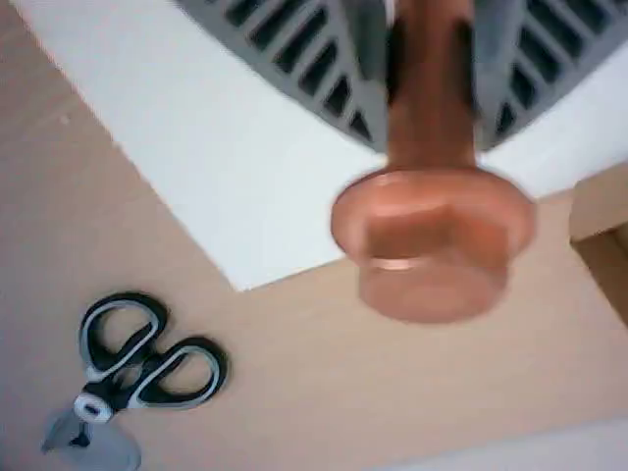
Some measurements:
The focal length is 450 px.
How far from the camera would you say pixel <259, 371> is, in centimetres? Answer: 35.2 centimetres.
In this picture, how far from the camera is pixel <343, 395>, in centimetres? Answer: 35.9 centimetres.
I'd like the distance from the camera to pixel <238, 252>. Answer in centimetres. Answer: 33.2 centimetres.
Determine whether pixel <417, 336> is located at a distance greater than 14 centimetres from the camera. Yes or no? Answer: Yes.
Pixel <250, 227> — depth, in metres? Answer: 0.327 metres.
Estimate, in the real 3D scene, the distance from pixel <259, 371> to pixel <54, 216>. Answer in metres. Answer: 0.192 metres.
